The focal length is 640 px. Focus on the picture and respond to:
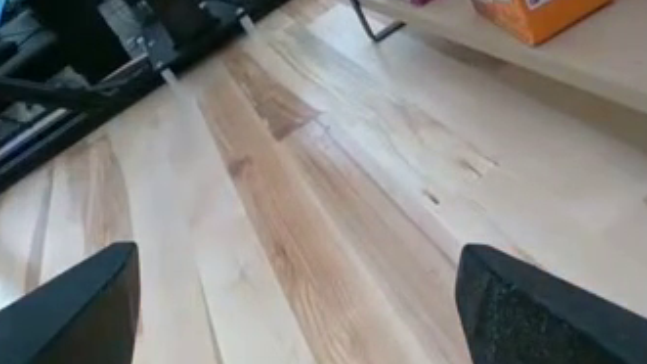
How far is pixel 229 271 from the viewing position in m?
0.348

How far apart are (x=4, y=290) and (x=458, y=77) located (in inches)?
14.10

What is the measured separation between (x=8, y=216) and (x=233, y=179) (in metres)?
0.291

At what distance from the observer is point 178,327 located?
1.077 ft

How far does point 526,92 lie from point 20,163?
598 millimetres

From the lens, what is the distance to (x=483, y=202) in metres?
0.303

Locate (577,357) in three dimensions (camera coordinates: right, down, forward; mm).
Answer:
(29, 21, 79)

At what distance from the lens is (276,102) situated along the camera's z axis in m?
0.486

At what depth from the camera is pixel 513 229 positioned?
283mm

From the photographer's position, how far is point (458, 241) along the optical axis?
0.956 feet

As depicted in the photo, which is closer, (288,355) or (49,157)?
(288,355)

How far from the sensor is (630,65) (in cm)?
27.7

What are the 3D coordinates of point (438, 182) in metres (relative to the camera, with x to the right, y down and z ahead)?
(0.057, 0.000, 0.328)

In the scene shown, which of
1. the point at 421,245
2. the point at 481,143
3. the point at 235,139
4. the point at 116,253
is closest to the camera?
the point at 116,253

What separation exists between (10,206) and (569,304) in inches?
24.27

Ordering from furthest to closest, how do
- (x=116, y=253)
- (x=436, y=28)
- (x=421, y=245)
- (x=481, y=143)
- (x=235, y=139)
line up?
(x=235, y=139) → (x=436, y=28) → (x=481, y=143) → (x=421, y=245) → (x=116, y=253)

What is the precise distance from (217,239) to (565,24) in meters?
0.220

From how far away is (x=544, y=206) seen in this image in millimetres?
285

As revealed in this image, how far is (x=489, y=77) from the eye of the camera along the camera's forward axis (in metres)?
0.380

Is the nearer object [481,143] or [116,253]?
[116,253]

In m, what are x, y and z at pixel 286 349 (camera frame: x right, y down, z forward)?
(-0.018, 0.075, 0.286)

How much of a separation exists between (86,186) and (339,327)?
1.080ft

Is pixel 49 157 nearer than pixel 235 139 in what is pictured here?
No
